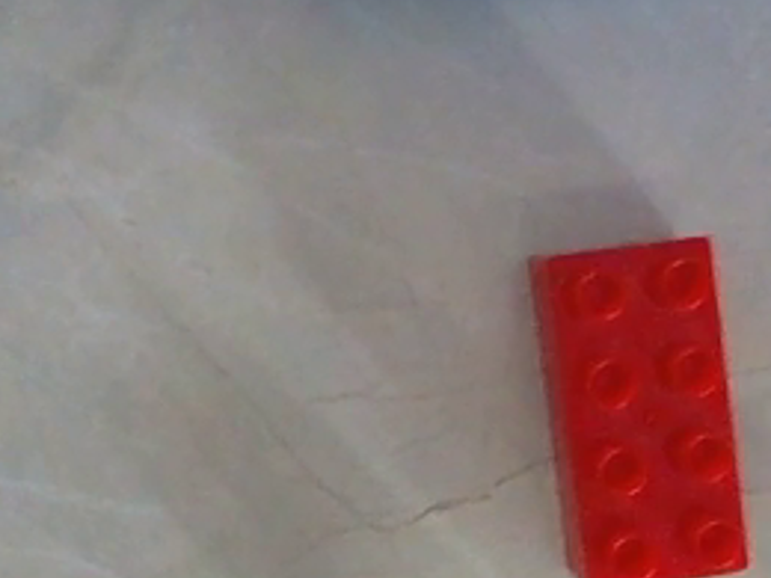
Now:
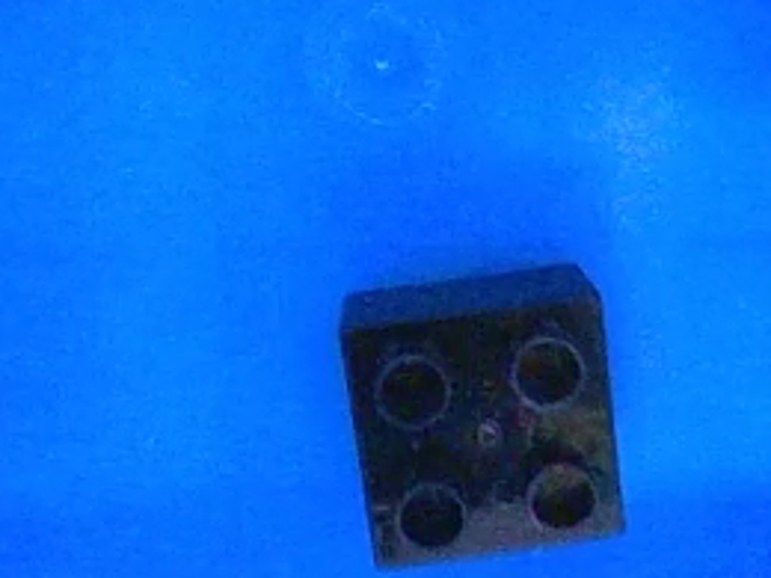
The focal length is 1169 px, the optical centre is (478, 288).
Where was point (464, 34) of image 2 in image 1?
out of view
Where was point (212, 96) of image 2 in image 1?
out of view
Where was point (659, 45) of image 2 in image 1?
out of view
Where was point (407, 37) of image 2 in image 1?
out of view
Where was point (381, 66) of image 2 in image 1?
out of view
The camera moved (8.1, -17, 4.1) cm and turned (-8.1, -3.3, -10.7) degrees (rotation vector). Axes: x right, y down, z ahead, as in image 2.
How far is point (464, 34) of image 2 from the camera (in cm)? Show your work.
In image 1: out of view, so can't triangulate
Depth ~ 15.3 cm
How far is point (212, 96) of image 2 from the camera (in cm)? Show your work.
In image 1: out of view, so can't triangulate
Depth ~ 15.3 cm
